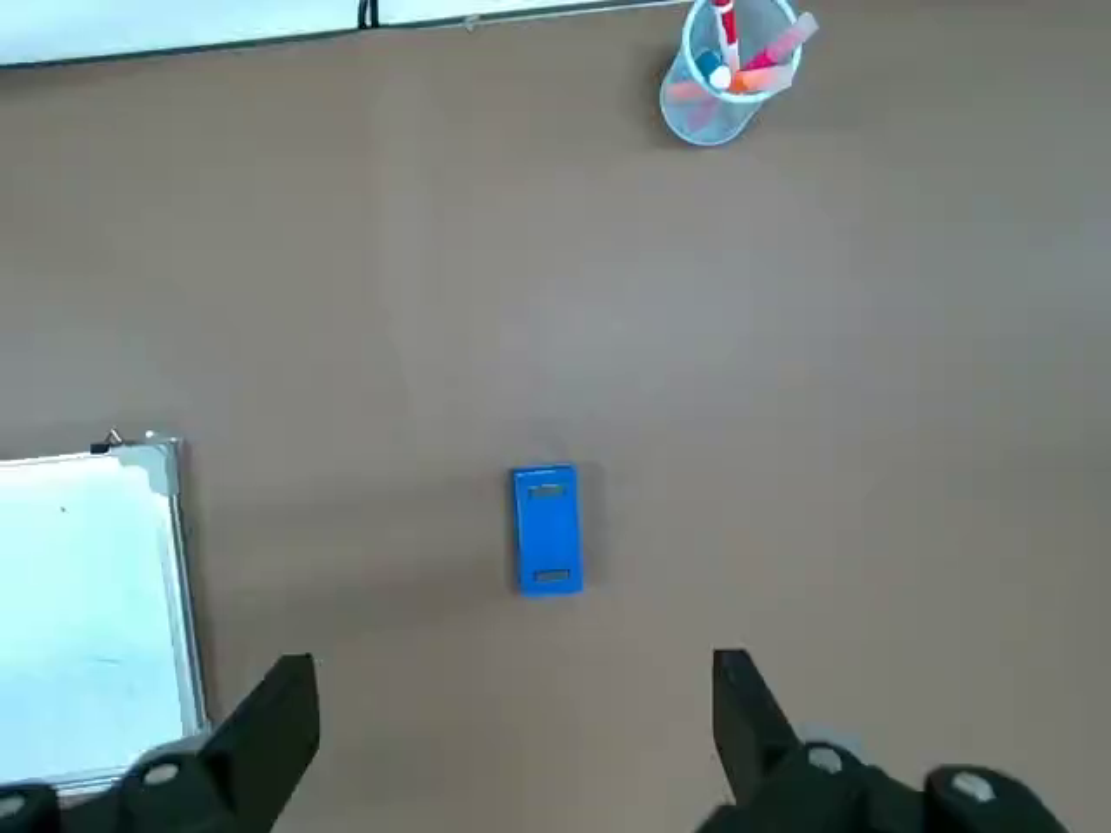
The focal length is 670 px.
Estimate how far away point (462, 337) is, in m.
0.59
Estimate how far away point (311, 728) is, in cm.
13.8
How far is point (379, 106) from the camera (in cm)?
58.1
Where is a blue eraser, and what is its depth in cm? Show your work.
Pixel: (545, 490)
Opposite edges: (543, 466), (551, 594)
Size in the image = sqrt((551 - 543)**2 + (594 - 466)**2) = 128 px
Physical size ~ 11.0 cm
Distance = focal length * physical size / size in the image = 670 * 11.0 / 128 = 57.6 cm
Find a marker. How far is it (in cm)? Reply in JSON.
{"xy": [804, 26], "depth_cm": 48.0}
